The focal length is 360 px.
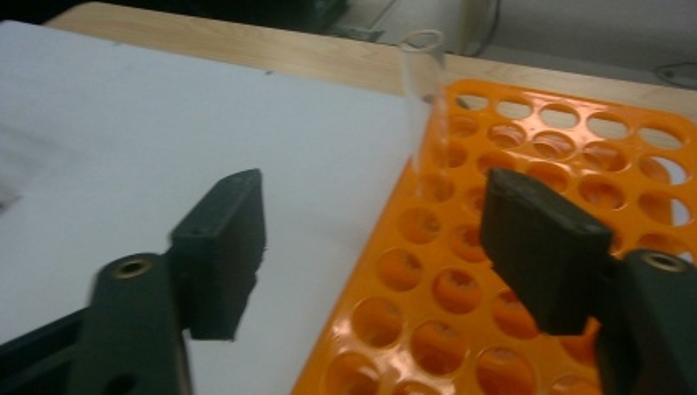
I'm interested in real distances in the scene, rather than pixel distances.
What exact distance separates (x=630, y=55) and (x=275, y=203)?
5.655 ft

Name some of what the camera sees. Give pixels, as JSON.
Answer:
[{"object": "orange rack", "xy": [484, 275]}, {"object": "clear tube", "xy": [426, 99]}]

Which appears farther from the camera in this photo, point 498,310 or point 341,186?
point 341,186

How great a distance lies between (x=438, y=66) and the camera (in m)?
0.12

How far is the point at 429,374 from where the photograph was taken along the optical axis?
0.12m

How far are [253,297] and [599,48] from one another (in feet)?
5.76

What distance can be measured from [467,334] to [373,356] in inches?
1.34

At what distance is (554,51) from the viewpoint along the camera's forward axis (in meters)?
1.43

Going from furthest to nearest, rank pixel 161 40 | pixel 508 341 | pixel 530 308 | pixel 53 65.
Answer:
pixel 161 40 > pixel 53 65 > pixel 508 341 > pixel 530 308

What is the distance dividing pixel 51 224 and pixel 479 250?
0.27 meters

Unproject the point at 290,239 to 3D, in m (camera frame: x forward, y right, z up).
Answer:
(0.215, -0.034, -0.025)

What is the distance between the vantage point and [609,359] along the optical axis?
0.07 m

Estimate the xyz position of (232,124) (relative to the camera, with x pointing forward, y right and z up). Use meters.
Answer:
(0.285, -0.092, 0.059)

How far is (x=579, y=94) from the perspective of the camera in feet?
0.96

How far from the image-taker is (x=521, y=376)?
0.12 m

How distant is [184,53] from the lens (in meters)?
0.40

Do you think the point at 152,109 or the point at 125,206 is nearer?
the point at 125,206

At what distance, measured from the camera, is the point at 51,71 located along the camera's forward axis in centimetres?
36.0
